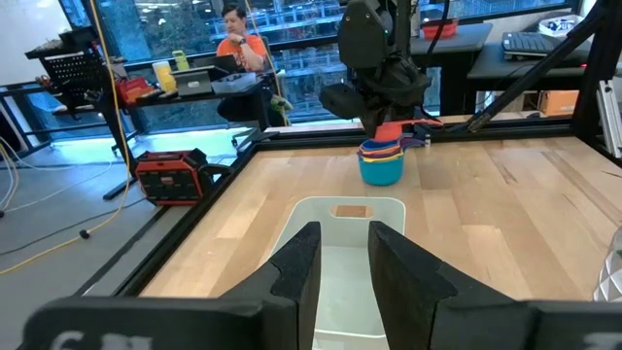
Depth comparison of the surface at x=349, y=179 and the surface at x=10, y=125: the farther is the surface at x=10, y=125.
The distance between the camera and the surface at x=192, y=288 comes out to 16.6 inches.
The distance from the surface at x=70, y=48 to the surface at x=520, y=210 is 98.2 inches.
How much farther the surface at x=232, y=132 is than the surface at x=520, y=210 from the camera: 122.5 inches.
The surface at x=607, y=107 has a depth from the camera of 23.2 inches.
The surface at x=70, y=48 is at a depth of 76.2 inches.
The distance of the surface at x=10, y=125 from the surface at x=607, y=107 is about 200.9 inches.
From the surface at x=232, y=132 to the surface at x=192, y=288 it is 130.6 inches.
